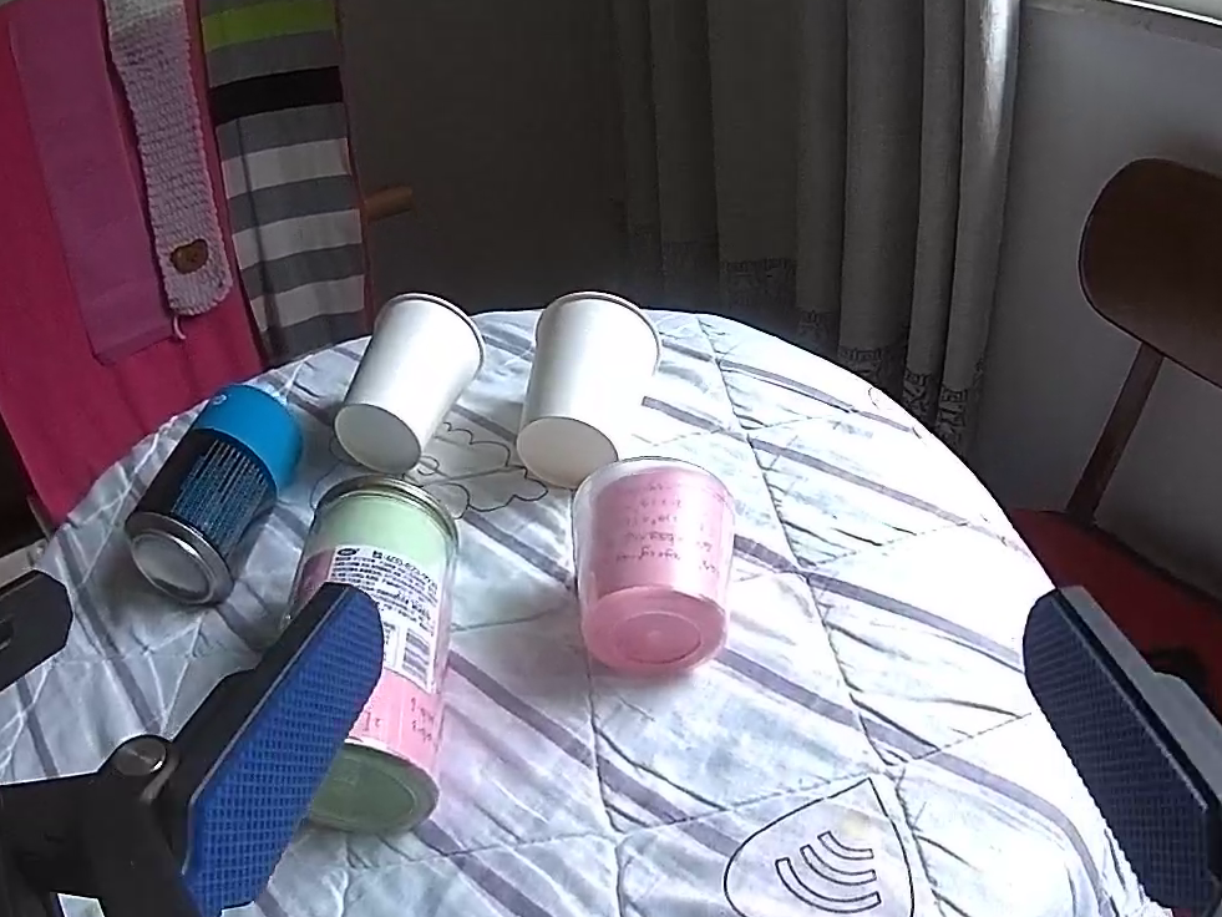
### please estimate depth for the small pink cup
Report lengths in cm.
The small pink cup sits about 28.1 cm away.

### distance from camera to the blue can? Report lengths in cm.
Approximately 31.6 cm.

### Before I do anything, I need to know how wide the small pink cup is. Report lengths in cm.
I'd say 5.8 cm.

### what length is the small pink cup
Report lengths in cm.
That's around 8.4 cm.

